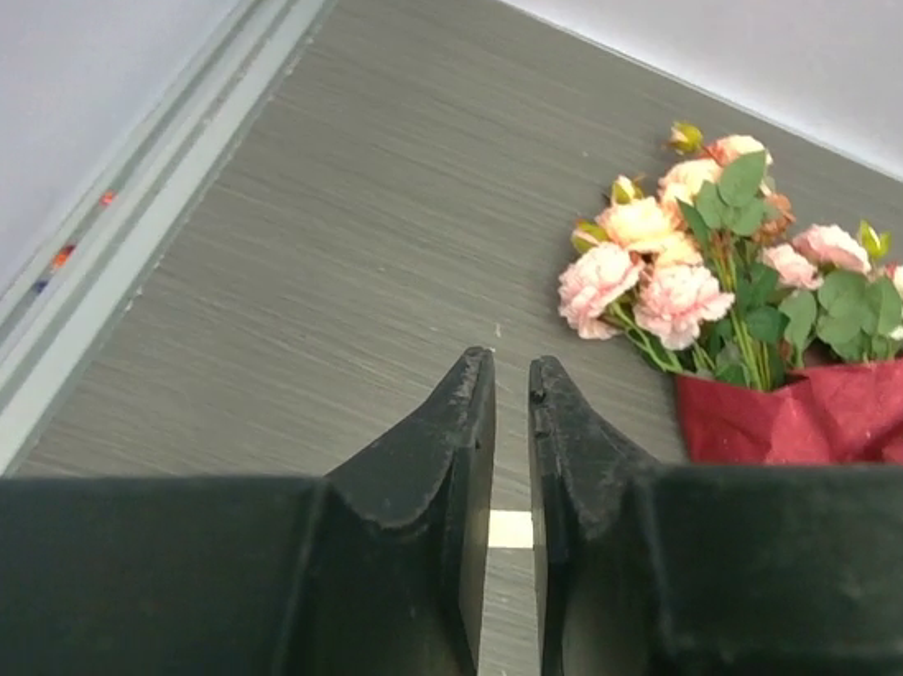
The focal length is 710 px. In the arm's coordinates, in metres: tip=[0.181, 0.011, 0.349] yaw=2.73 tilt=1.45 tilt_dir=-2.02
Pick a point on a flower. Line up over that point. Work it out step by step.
Flower: pixel (681, 301)
Where the gripper would land: (341, 608)
Error right in the picture ≈ 0.209 m
Error up in the picture ≈ 0.207 m
Picture right, in the arm's axes = (cos(yaw), sin(yaw)) = (cos(2.73), sin(2.73)) = (-0.916, 0.400)
Picture up, in the arm's axes = (-sin(yaw), cos(yaw)) = (-0.400, -0.916)
Move = error right × picture right + error up × picture up = 0.209 × (-0.916, 0.400) + 0.207 × (-0.400, -0.916) = (-0.274, -0.106) m
Goal = tip + move = (0.181, 0.011) + (-0.274, -0.106) = (-0.093, -0.095) m
Length of the move = √((-0.274)² + (-0.106)²) = 0.294 m
Lined up before moving (within 0.02 m)? 0.294 ≥ 0.02, so no
